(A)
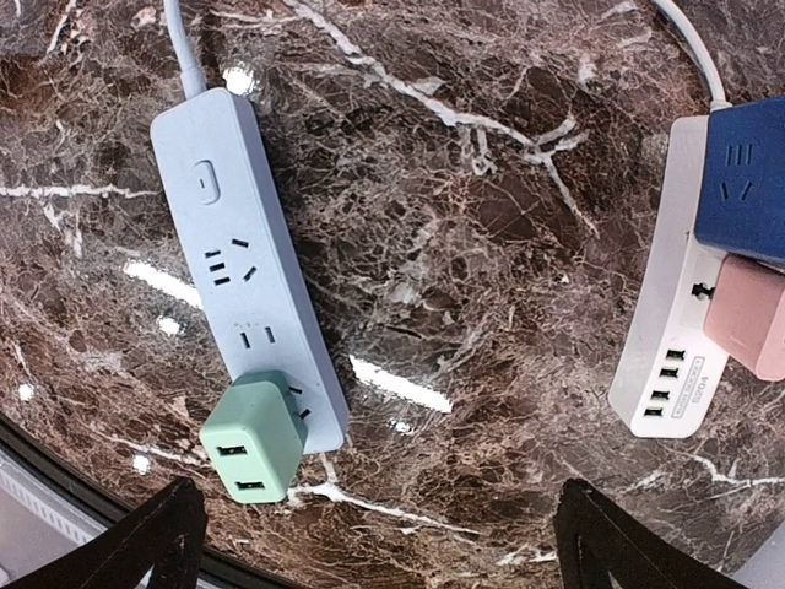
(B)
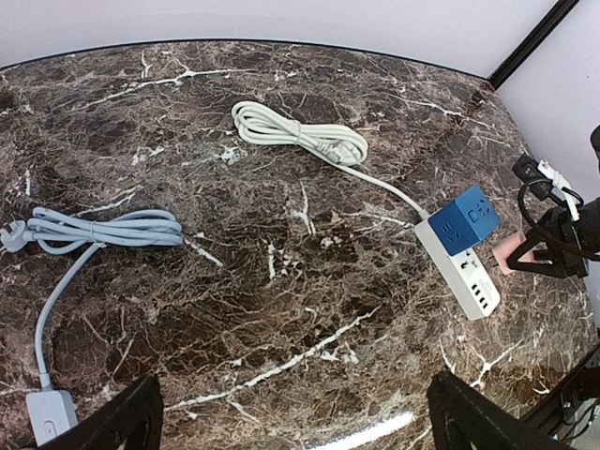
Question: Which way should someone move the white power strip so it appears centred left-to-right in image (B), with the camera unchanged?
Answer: left

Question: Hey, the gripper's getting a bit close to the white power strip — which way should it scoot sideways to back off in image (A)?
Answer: right

